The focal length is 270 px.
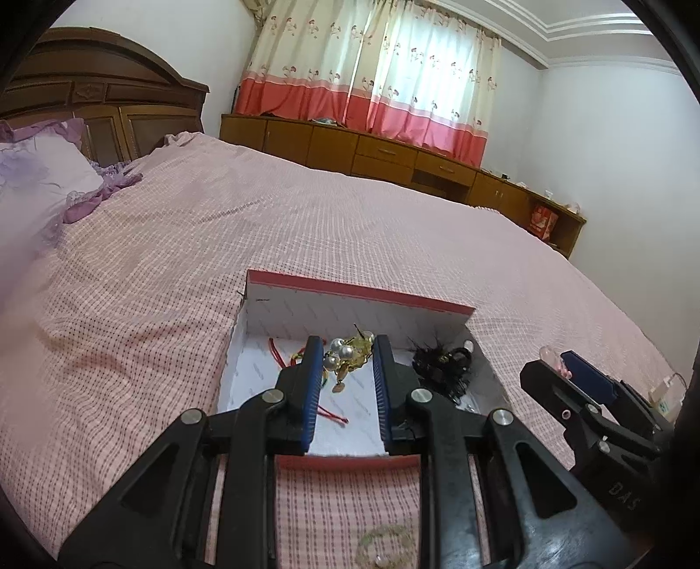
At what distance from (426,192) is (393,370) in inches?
94.72

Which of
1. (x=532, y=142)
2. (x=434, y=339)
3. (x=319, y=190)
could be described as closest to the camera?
(x=434, y=339)

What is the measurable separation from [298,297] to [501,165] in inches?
116.56

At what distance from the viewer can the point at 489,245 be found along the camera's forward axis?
804 millimetres

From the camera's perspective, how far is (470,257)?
2.180 ft

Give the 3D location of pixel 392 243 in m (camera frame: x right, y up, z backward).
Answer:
(0.109, 0.084, -0.615)

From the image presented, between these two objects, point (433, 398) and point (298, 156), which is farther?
point (298, 156)

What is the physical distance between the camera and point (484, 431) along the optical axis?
2.38 inches

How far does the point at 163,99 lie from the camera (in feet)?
2.838

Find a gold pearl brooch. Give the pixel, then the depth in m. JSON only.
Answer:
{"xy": [348, 357], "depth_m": 0.118}

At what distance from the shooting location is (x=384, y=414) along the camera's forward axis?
0.073 meters

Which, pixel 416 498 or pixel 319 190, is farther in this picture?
pixel 319 190

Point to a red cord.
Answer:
[333,416]

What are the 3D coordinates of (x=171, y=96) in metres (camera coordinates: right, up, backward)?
(-0.897, 0.940, -0.918)

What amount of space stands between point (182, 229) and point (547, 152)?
314.9cm

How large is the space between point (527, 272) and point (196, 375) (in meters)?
0.845

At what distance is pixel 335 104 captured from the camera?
1973 mm

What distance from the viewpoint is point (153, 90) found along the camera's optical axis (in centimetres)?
76.0

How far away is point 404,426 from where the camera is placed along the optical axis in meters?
0.067
